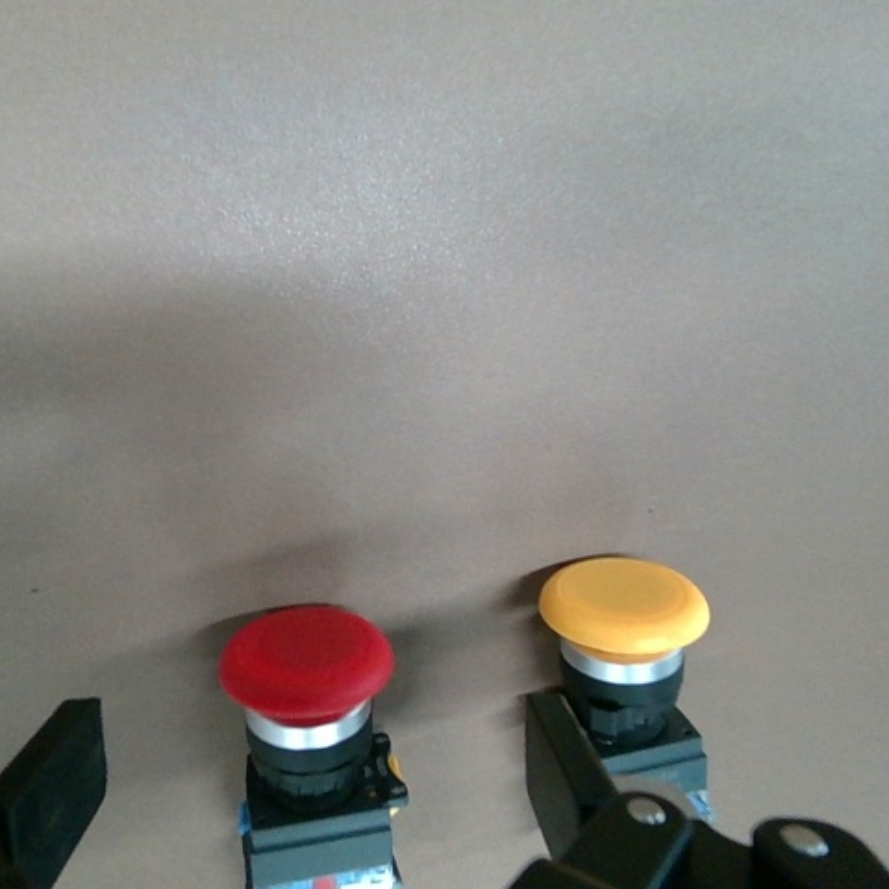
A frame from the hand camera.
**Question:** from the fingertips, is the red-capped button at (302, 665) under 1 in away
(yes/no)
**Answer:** yes

